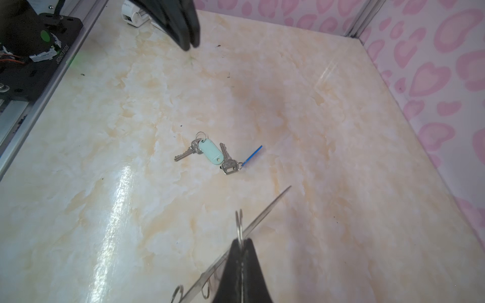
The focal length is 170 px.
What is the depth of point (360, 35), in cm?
57.6
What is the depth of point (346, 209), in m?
0.272
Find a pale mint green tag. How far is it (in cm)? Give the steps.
Pixel: (208, 146)
Edge pixels: (201, 141), (221, 162)
Size in pixels = √((221 - 201)² + (162 - 141)²) = 29 px
Actual size ≈ 4.7 cm
Distance = focal length · actual size / size in pixels = 170 · 4.7 / 29 = 27.6 cm
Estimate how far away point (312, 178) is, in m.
0.287
